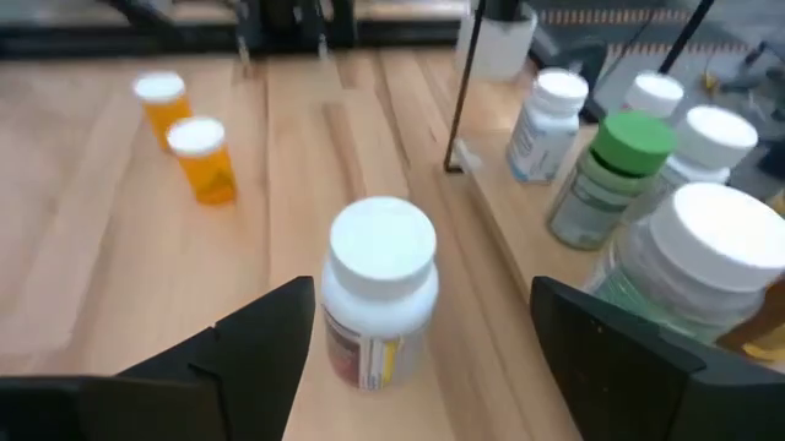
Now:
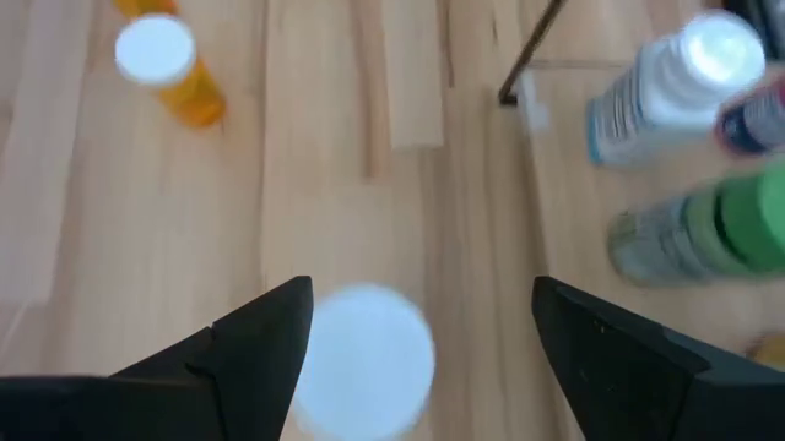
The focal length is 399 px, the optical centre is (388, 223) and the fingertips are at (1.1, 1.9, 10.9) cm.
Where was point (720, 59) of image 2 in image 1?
[565, 85]
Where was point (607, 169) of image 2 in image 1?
[530, 183]
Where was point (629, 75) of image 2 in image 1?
[521, 114]
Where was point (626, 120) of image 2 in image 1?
[527, 138]
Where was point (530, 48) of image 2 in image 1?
[456, 123]
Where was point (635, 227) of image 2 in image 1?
[559, 201]
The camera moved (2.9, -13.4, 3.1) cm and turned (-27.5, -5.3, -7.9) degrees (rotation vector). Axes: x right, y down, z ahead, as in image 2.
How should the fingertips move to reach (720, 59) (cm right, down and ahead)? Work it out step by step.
Same point in image 1: (565, 85)
Lens distortion: small
With the camera's turn undone = (565, 85) rotated by (27.5, 5.3, 7.9) degrees = (730, -171)
Disparity in y = -171 - 59 = -230 px
Pixels from centre = -171 - 223 = -394 px
Depth = (focal length * move down - pixels from centre * move ahead) / disparity = (399 * (-13.4) - (-394) * 3.1) / (-230) = (-5346.6 - (-1221.4)) / (-230) = -4125.2 / (-230) = 17.9 cm
Right of the camera ~ 15.1 cm
Down from the camera ~ -7.5 cm
From the fingertips = (right, down, depth) - fingertips = (15.1, -7.5, 17.9) - (1.1, 1.9, 10.9) = (14.0, -9.4, 7.0) cm
Between the fingers? no
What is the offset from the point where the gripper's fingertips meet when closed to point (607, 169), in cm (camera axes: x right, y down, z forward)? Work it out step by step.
Same point in image 1: (530, 183)
Lens distortion: small
With the camera's turn undone = (530, 183) rotated by (27.5, 5.3, 7.9) degrees = (624, -15)
Disparity in y = -15 - 169 = -184 px
Pixels from centre = -15 - 223 = -238 px
Depth = (focal length * move down - pixels from centre * move ahead) / disparity = (399 * (-13.4) - (-238) * 3.1) / (-184) = (-5346.6 - (-737.8)) / (-184) = -4608.8 / (-184) = 25.0 cm
Right of the camera = (x - centre x) * depth / focal length = (607 - 388) * 25.0 / 399 = 13.7 cm
Down from the camera = (y - centre y) * depth / focal length = (169 - 223) * 25.0 / 399 = -3.4 cm
From the fingertips = (right, down, depth) - fingertips = (13.7, -3.4, 25.0) - (1.1, 1.9, 10.9) = (12.6, -5.3, 14.1) cm
Between the fingers? no
